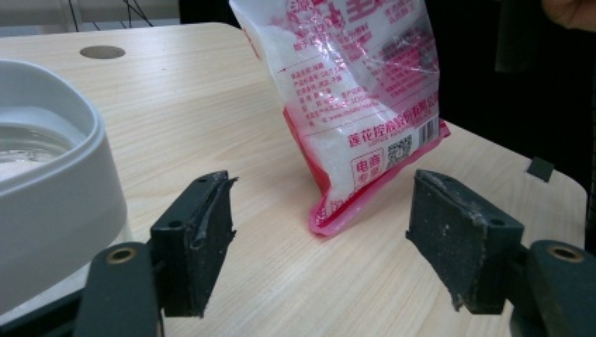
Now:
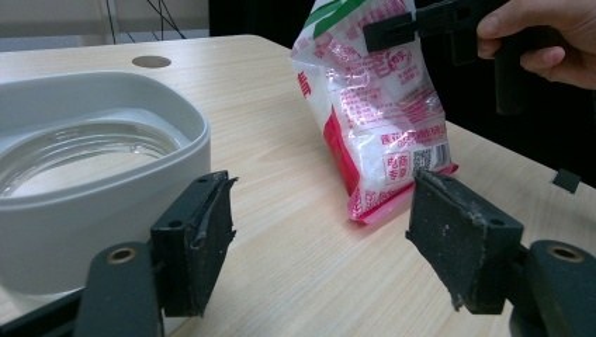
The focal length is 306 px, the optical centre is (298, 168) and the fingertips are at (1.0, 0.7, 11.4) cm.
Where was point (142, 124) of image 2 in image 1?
[36, 126]
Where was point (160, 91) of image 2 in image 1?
[53, 85]
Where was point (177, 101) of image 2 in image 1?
[73, 97]
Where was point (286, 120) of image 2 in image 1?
[249, 113]
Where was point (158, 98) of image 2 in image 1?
[55, 95]
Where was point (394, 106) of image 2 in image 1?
[362, 91]
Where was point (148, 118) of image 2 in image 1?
[44, 119]
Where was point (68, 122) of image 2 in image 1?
out of view
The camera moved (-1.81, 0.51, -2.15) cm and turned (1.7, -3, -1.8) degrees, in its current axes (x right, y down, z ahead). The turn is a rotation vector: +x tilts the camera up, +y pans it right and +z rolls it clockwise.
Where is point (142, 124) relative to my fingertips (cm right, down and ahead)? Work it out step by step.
Same point in image 1: (36, 126)
Lens distortion: small
With the camera's turn undone = (36, 126) rotated by (-1.7, 3, 1.8) degrees = (65, 129)
Shift in x = 65 - 142 = -77 px
Pixels from centre = 65 - 298 = -233 px
Depth = (focal length * move right - pixels from centre * move ahead) / shift = (306 * (-1.81) - (-233) * (-2.15)) / (-77) = (-553.86 - 500.95) / (-77) = -1054.81 / (-77) = 13.7 cm
Right of the camera = (x - centre x) * depth / focal length = (142 - 298) * 13.7 / 306 = -7.0 cm
Down from the camera = (y - centre y) * depth / focal length = (124 - 168) * 13.7 / 306 = -2.0 cm
From the fingertips = (right, down, depth) - fingertips = (-7.0, -2.0, 13.7) - (1.0, 0.7, 11.4) = (-8.0, -2.7, 2.3) cm
Between the fingers? no
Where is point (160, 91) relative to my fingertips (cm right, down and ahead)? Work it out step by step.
Same point in image 1: (53, 85)
Lens distortion: small
With the camera's turn undone = (53, 85) rotated by (-1.7, 3, 1.8) degrees = (82, 91)
Shift in x = 82 - 160 = -78 px
Pixels from centre = 82 - 298 = -216 px
Depth = (focal length * move right - pixels from centre * move ahead) / shift = (306 * (-1.81) - (-216) * (-2.15)) / (-78) = (-553.86 - 464.4) / (-78) = -1018.26 / (-78) = 13.1 cm
Right of the camera = (x - centre x) * depth / focal length = (160 - 298) * 13.1 / 306 = -5.9 cm
Down from the camera = (y - centre y) * depth / focal length = (91 - 168) * 13.1 / 306 = -3.3 cm
From the fingertips = (right, down, depth) - fingertips = (-5.9, -3.3, 13.1) - (1.0, 0.7, 11.4) = (-6.9, -4.0, 1.7) cm
Between the fingers? no
